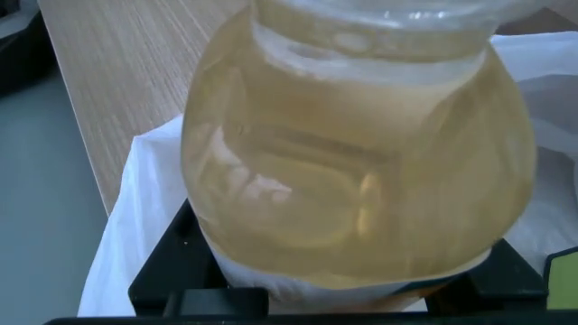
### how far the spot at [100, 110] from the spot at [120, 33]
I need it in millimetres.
98 millimetres.

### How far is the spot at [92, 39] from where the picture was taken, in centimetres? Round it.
28 centimetres.

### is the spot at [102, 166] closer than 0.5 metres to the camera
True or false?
True.

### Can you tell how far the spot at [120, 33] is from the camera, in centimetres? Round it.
29 centimetres.

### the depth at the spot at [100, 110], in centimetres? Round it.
24 centimetres.

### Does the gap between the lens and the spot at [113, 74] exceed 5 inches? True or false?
True.

